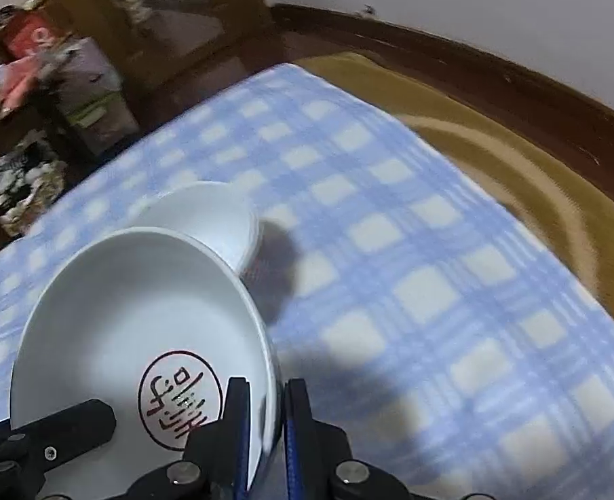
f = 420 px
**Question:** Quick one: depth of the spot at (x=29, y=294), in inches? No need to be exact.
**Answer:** 15

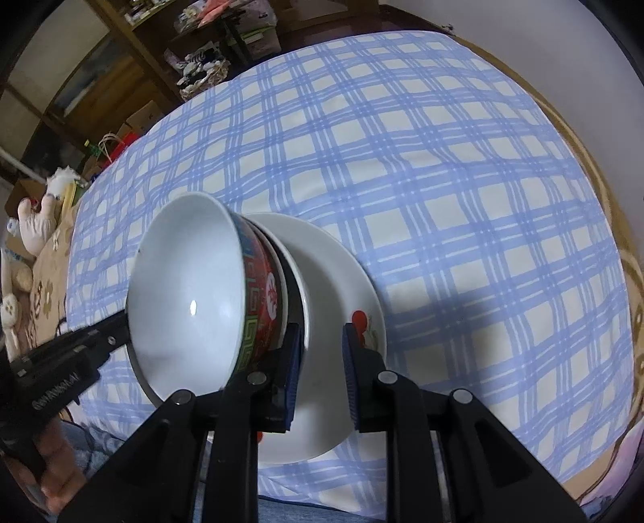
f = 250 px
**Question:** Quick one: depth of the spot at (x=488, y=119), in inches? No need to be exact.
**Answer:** 7

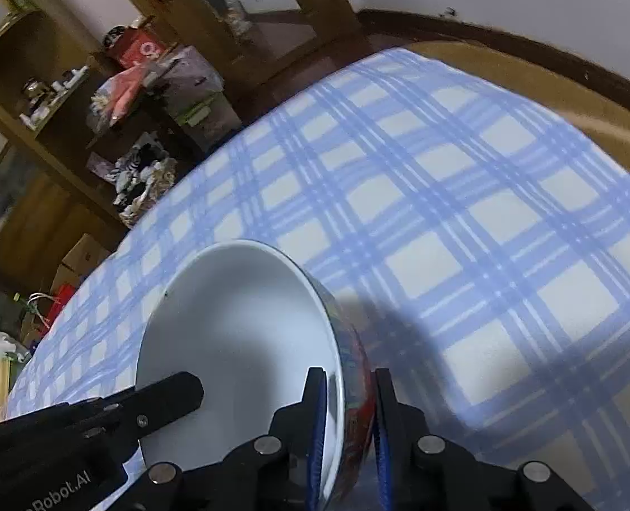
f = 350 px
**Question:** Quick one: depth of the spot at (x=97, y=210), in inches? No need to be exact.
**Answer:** 48

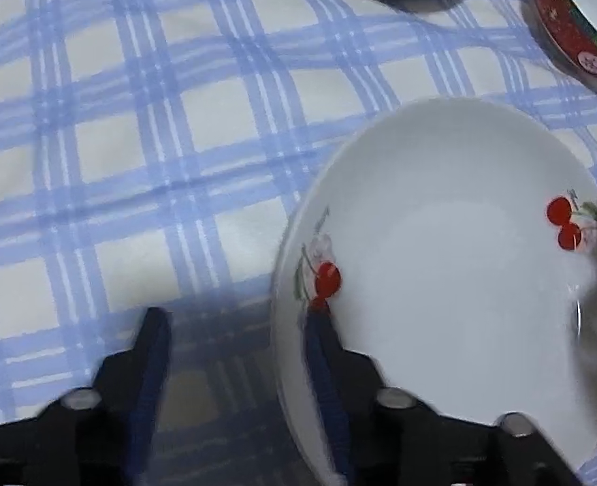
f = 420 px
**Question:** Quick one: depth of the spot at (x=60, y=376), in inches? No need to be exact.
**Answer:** 5

